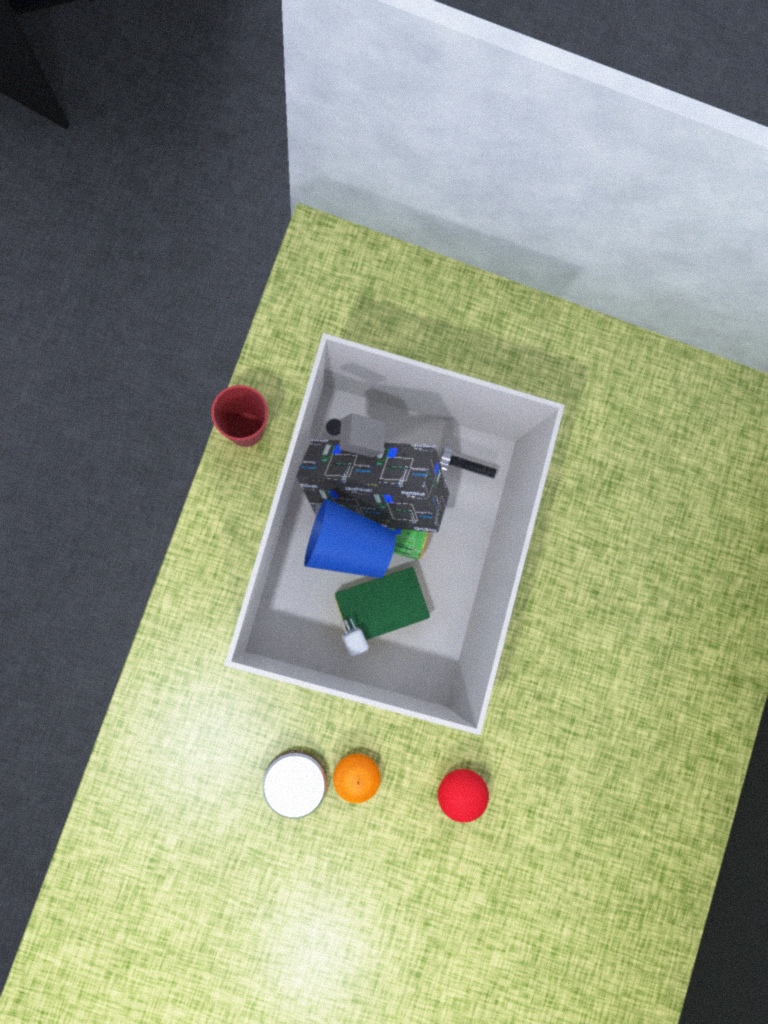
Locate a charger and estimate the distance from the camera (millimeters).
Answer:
(354, 639), 1117 millimeters

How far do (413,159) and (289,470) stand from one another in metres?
0.41

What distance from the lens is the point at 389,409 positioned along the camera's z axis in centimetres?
123.2

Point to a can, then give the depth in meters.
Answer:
(294, 784), 1.134 meters

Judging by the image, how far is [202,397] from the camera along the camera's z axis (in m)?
2.05

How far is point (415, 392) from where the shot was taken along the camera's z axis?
1.13 meters

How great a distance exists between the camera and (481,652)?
1069mm

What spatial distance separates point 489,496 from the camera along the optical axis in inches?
48.48

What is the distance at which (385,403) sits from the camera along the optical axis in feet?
4.04

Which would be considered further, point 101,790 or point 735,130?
point 101,790

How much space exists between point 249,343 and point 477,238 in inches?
13.81

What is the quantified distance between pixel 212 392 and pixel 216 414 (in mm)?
961

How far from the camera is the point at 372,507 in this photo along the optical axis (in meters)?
1.09

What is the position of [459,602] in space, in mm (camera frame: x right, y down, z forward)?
(106, 127, 1211)

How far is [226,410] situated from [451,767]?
579mm

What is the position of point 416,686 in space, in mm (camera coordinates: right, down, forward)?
(45, 242, 1193)

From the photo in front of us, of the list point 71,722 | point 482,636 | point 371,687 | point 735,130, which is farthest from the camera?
point 71,722

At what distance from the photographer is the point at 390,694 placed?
113.2cm

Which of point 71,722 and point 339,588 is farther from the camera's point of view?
point 71,722
